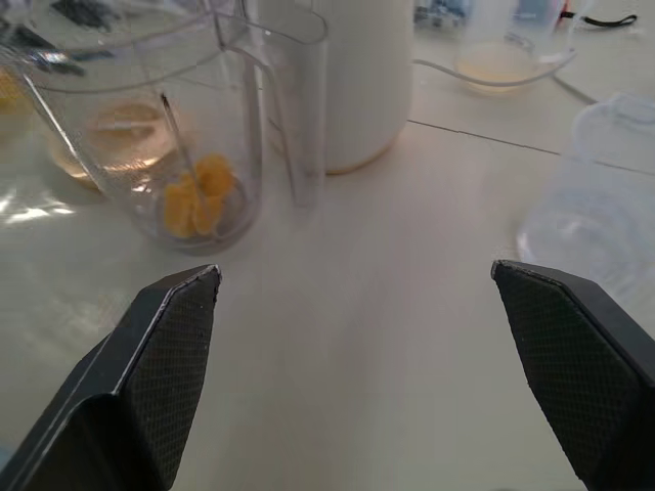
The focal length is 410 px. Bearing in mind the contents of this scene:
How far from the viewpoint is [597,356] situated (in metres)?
0.063

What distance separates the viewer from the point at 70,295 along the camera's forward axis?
30.5cm

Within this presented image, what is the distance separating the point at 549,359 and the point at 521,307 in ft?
0.047

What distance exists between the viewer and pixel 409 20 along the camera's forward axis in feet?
0.969

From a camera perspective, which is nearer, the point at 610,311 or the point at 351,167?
the point at 610,311

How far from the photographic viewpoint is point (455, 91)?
0.427 metres

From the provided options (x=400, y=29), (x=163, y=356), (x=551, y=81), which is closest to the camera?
(x=163, y=356)

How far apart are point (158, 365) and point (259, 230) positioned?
0.854 feet

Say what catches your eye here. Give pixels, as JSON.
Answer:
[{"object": "jar", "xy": [155, 124]}]

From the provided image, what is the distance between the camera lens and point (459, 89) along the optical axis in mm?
429

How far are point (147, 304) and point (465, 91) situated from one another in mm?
435

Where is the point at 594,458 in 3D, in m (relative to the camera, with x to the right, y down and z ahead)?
(0.044, 0.035, 0.065)

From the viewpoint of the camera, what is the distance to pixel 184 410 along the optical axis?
0.242 feet

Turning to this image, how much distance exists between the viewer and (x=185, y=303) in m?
0.079

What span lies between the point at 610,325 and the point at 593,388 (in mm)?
10

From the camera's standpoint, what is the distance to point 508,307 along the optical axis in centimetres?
9.5

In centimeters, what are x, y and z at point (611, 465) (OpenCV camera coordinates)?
(4.4, 3.4, 6.1)

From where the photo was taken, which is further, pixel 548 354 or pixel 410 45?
pixel 410 45
